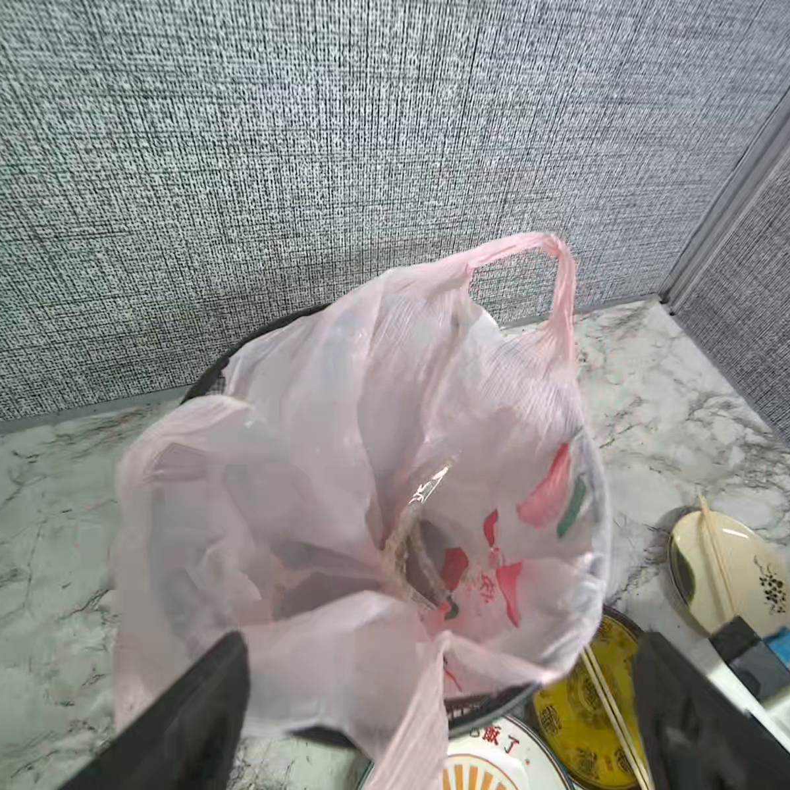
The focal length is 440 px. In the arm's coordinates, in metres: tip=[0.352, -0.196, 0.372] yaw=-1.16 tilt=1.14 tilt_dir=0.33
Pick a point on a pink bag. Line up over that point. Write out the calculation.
Pink bag: at (331, 424)
Where the gripper would land: (392, 702)
Error right in the picture ≈ -0.042 m
Error up in the picture ≈ 0.152 m
Picture right, in the arm's axes = (cos(yaw), sin(yaw)) = (cos(-1.16), sin(-1.16)) = (0.399, -0.917)
Picture up, in the arm's axes = (-sin(yaw), cos(yaw)) = (0.917, 0.399)
Move = error right · picture right + error up · picture up = -0.042 · (0.399, -0.917) + 0.152 · (0.917, 0.399) = (0.123, 0.099) m
New position = tip + move = (0.352, -0.196) + (0.123, 0.099) = (0.475, -0.097) m
Distance to move = √(0.123² + 0.099²) = 0.158 m
Lined up before moving (within 0.02 m)? 0.158 ≥ 0.02, so no
